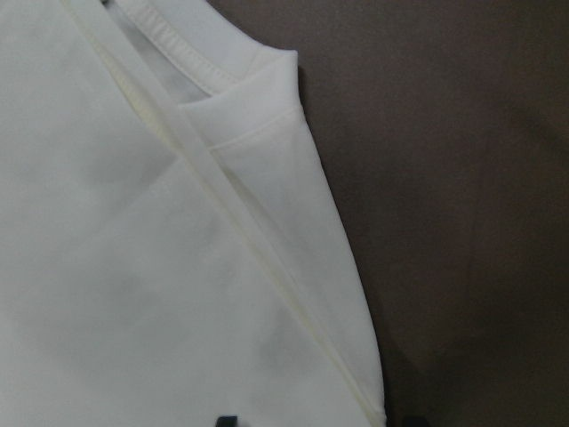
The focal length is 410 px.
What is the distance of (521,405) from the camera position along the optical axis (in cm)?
14.1

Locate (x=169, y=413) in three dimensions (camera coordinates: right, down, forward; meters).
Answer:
(-0.047, 0.081, 0.165)

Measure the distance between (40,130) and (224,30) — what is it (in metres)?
0.10

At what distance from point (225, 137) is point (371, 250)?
73 mm

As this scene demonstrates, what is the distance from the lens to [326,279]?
155 mm

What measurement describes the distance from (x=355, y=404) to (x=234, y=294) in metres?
0.06

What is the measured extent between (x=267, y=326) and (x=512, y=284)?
0.292 ft

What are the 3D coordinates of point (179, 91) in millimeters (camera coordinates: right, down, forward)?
(-44, -50, 172)

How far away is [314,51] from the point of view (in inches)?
6.25

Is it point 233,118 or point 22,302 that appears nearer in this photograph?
point 233,118

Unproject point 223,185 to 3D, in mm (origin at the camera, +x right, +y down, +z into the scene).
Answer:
(-25, -11, 165)

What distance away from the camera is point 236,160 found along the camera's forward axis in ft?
0.54

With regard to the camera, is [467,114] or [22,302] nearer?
[467,114]

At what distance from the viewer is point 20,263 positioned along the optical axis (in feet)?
0.62

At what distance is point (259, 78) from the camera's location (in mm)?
163

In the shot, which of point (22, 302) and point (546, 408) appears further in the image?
point (22, 302)

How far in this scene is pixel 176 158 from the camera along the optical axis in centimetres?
17.1

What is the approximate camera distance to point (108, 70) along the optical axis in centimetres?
17.8

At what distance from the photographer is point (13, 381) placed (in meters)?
0.19

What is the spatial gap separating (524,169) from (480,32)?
0.167 feet

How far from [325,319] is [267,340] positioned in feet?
0.08
